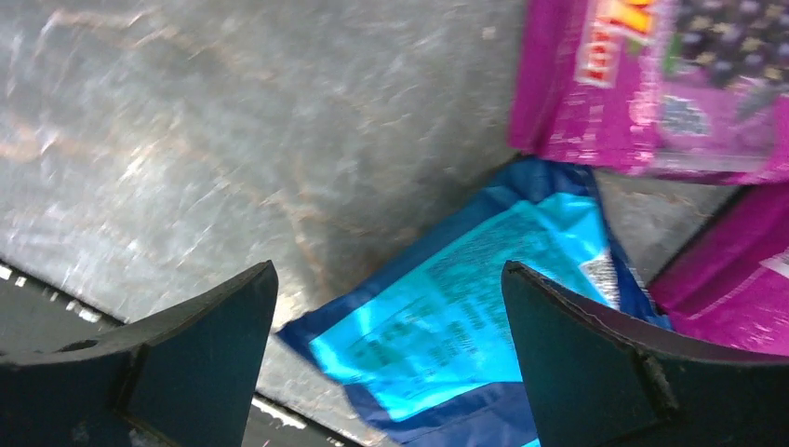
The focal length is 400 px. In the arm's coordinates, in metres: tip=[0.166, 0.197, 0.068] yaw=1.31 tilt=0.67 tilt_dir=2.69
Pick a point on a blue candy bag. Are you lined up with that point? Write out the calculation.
Blue candy bag: pixel (409, 339)
Where the gripper would land if it went straight down: (371, 229)
Offset right in the picture ~ 0.011 m
Offset up in the picture ~ -0.037 m
Picture right, in the arm's axes = (cos(yaw), sin(yaw)) = (cos(1.31), sin(1.31)) = (0.258, 0.966)
Picture up, in the arm's axes = (-sin(yaw), cos(yaw)) = (-0.966, 0.258)
Move = offset right * picture right + offset up * picture up = 0.011 * (0.258, 0.966) + (-0.037) * (-0.966, 0.258) = (0.039, 0.001) m
New position = tip + move = (0.166, 0.197) + (0.039, 0.001) = (0.205, 0.198) m
Length of the move = sqrt(0.039**2 + 0.001**2) = 0.039 m
Lined up (within 0.02 m)? 0.039 >= 0.02, so no
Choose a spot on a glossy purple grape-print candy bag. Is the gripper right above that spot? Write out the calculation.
Glossy purple grape-print candy bag: pixel (653, 79)
Where the gripper would land if it went straight down: (371, 229)
Offset right in the picture ~ 0.109 m
Offset up in the picture ~ 0.071 m
Picture right, in the arm's axes = (cos(yaw), sin(yaw)) = (cos(1.31), sin(1.31)) = (0.258, 0.966)
Picture up, in the arm's axes = (-sin(yaw), cos(yaw)) = (-0.966, 0.258)
Move = offset right * picture right + offset up * picture up = 0.109 * (0.258, 0.966) + 0.071 * (-0.966, 0.258) = (-0.040, 0.124) m
New position = tip + move = (0.166, 0.197) + (-0.040, 0.124) = (0.126, 0.321) m
Length of the move = sqrt((-0.040)**2 + 0.124**2) = 0.130 m
Lined up (within 0.02 m)? 0.130 >= 0.02, so no
